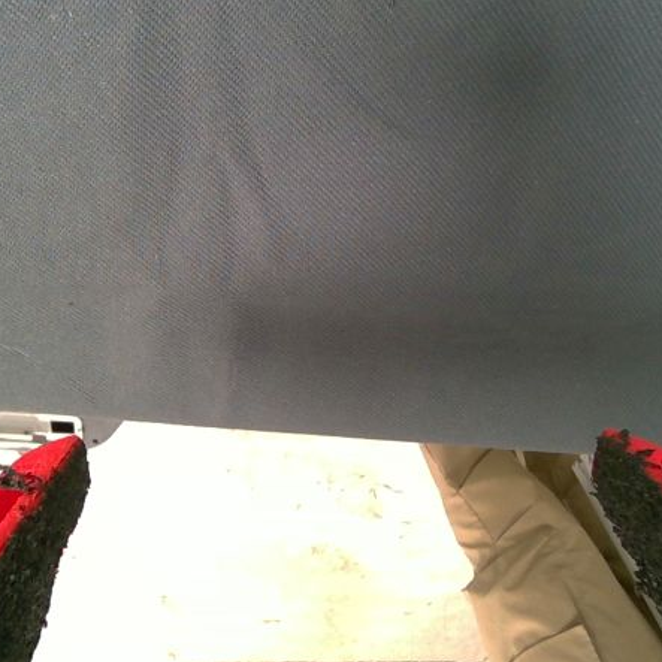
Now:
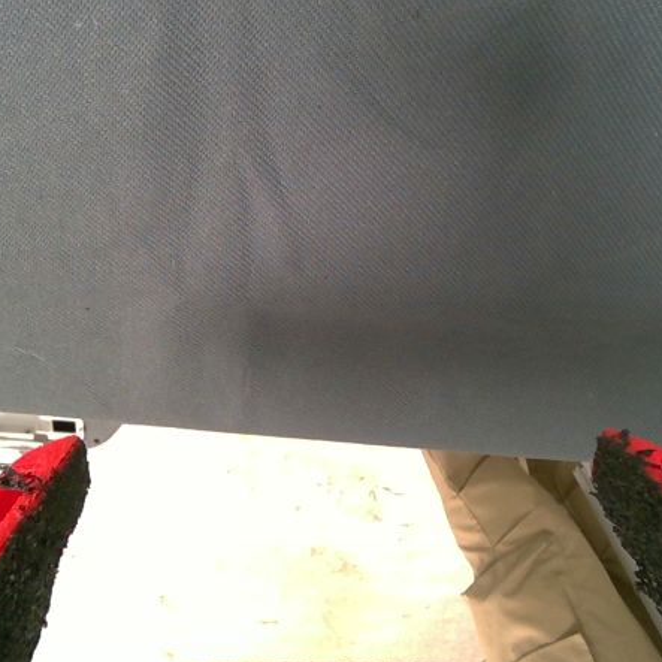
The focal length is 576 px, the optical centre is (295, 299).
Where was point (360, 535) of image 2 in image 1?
[361, 533]
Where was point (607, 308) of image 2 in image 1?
[593, 298]
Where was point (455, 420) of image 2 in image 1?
[443, 412]
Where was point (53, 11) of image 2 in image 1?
[27, 3]
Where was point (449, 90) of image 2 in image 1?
[428, 79]
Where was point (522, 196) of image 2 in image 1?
[504, 185]
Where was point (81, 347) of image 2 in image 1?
[66, 342]
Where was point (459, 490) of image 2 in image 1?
[459, 488]
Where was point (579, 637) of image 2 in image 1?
[580, 628]
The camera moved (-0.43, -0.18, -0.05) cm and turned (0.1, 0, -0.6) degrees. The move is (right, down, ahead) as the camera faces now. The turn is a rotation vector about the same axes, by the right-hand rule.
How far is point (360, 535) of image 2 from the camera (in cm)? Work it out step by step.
Same point in image 1: (361, 533)
Lens distortion: small
With the camera's turn undone = (361, 533) rotated by (-0.1, 0, 0.6) degrees = (359, 535)
Shift in x = 359 - 360 = -1 px, too small to triangulate
Estimated depth: about 155.8 cm
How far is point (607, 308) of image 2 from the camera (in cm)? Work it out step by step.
Same point in image 1: (593, 298)
Lens distortion: small
With the camera's turn undone = (593, 298) rotated by (-0.1, 0, 0.6) degrees = (593, 302)
Shift in x = 593 - 607 = -14 px
Pixels from centre = 593 - 295 = 298 px
Depth = (focal length * move right - pixels from centre * move ahead) / shift = (576 * (-0.43) - 298 * (-0.05)) / (-14) = (-247.68 - (-14.9)) / (-14) = -232.78 / (-14) = 16.6 cm
